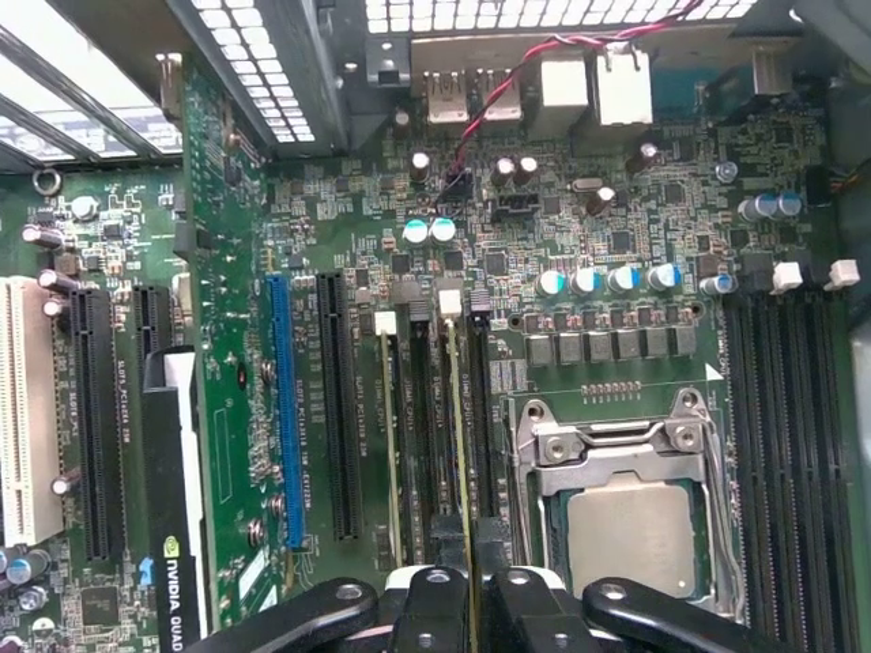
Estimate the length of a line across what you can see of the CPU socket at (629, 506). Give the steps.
Physical size ~ 7.5 cm
Edge pixels: (518, 514), (727, 500)
Size in pixels = sqrt((727 - 518)**2 + (514 - 500)**2) = 209 px
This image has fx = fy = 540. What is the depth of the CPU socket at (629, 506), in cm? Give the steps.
Depth = focal length * physical size / size in pixels = 540 * 7.5 / 209 = 19.4 cm
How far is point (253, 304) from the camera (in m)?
0.156
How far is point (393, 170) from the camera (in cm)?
19.1
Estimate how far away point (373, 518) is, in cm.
18.7
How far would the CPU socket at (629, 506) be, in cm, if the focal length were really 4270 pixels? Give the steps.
Depth = focal length * physical size / size in pixels = 4270 * 7.5 / 209 = 153.2 cm
